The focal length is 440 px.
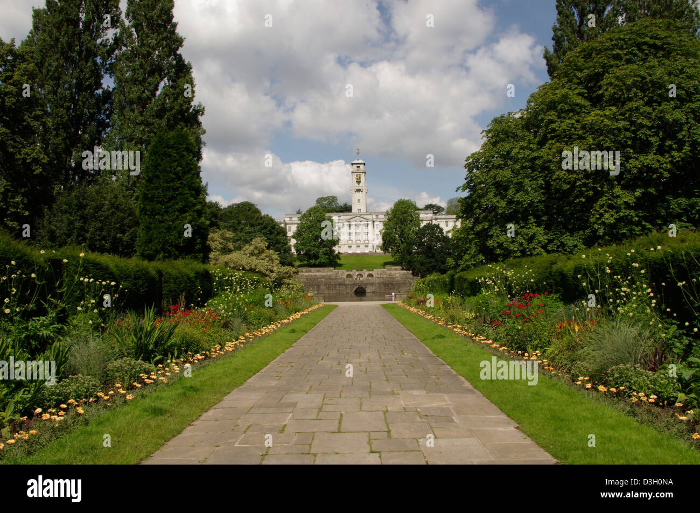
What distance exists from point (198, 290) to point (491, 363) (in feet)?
29.0

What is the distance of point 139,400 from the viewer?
17.4 ft

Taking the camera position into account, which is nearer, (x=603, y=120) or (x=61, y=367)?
(x=61, y=367)

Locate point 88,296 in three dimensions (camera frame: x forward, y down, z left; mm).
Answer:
(7086, 654, 4243)

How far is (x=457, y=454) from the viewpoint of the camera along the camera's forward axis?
3625 mm

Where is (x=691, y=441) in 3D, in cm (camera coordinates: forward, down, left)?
(384, 162, -300)

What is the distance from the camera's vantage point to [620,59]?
1725 centimetres

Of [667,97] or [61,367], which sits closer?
[61,367]

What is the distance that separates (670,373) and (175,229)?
46.6 ft

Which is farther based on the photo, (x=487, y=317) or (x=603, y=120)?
(x=603, y=120)

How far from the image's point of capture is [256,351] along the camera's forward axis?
9.16m

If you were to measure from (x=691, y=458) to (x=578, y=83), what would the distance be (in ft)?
62.6

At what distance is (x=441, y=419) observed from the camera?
4617 millimetres

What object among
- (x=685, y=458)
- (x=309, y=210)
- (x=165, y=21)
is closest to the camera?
(x=685, y=458)

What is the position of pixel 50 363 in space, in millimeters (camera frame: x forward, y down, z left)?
(5289, 1289, 3616)

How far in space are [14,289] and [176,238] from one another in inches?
387

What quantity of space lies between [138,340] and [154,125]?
19.0 metres

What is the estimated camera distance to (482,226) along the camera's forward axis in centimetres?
2158

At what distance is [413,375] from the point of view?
22.6ft

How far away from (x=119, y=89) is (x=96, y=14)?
17.5ft

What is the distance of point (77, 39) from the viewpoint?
23750mm

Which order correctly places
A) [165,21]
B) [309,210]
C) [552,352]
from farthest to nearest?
[309,210] > [165,21] > [552,352]

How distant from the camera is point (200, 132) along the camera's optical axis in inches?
974
